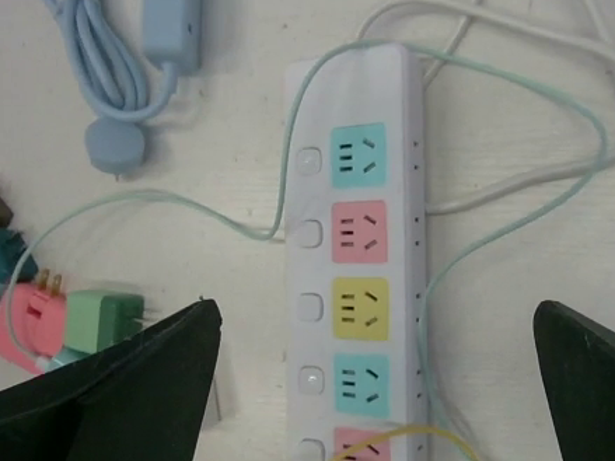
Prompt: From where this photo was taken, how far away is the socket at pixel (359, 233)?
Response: 30.3 cm.

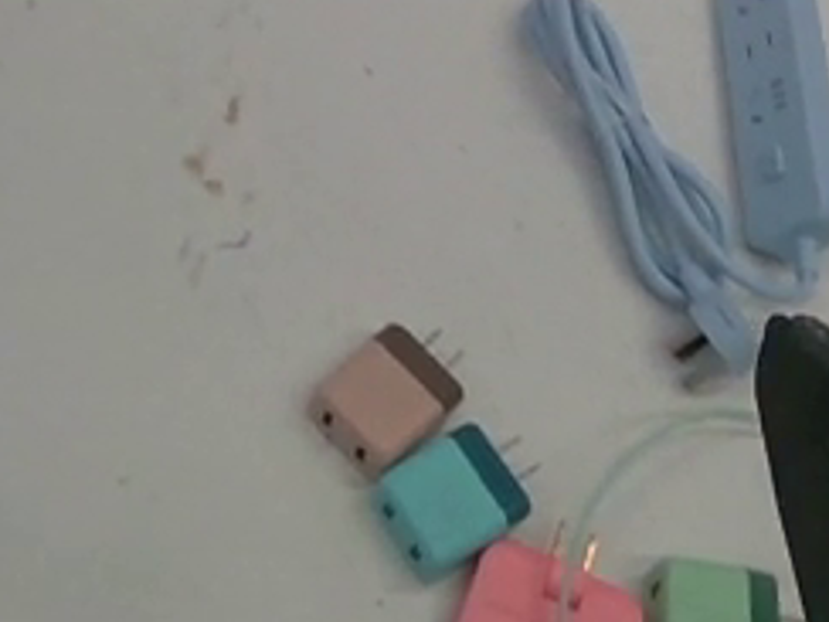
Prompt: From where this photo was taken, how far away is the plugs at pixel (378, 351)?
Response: 50.1 cm.

